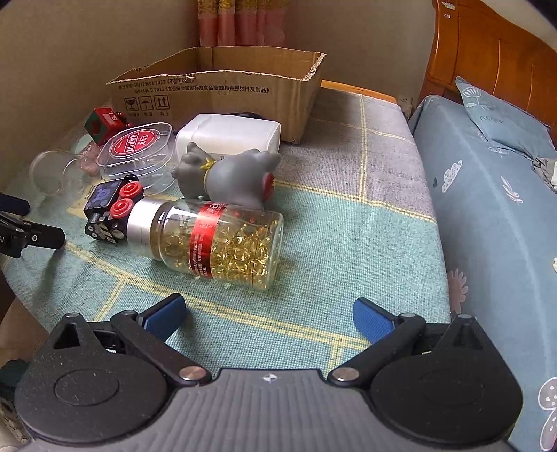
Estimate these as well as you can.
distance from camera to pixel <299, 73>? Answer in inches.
15.9 in.
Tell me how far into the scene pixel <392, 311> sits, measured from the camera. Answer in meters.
0.151 m.
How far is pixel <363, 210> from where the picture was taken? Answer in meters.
0.210 m.
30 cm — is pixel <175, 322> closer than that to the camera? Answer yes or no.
Yes.
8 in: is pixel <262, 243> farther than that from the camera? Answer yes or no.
No.
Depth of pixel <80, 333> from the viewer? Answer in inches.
2.6 in.
